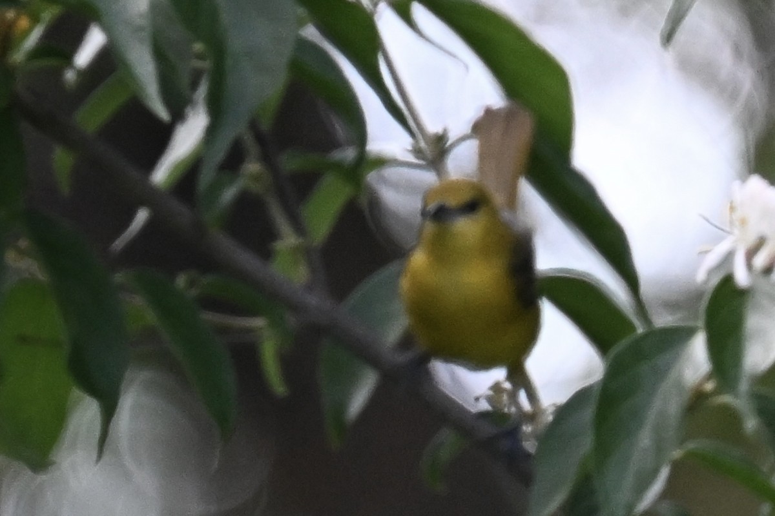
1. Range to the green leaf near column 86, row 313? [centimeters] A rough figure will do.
47
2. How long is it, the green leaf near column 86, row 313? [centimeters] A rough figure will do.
7
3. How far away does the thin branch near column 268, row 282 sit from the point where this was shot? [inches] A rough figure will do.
20
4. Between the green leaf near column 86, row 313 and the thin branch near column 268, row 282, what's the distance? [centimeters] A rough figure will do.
6
